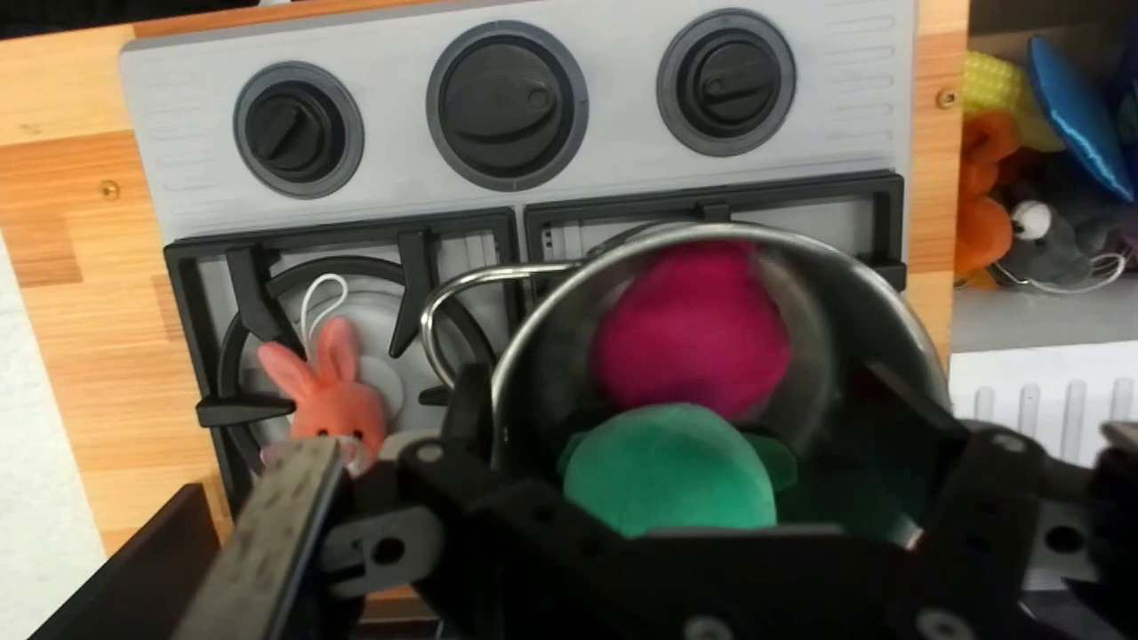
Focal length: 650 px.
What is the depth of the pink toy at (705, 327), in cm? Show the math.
Real size ≈ 5.7 cm
Edges: (604, 318), (787, 336)
Size in the image = √((787 − 604)² + (336 − 318)²) = 184 px
Depth = focal length × real size / size in the image = 650 × 5.7 / 184 = 20.1 cm
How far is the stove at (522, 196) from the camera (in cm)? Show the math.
Real size ≈ 28.9 cm
Edges: (171, 276), (911, 108)
Size in the image = √((911 − 171)² + (276 − 108)²) = 759 px
Depth = focal length × real size / size in the image = 650 × 28.9 / 759 = 24.7 cm
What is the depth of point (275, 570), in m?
0.084
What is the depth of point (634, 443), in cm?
17.7
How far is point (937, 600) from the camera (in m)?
0.073
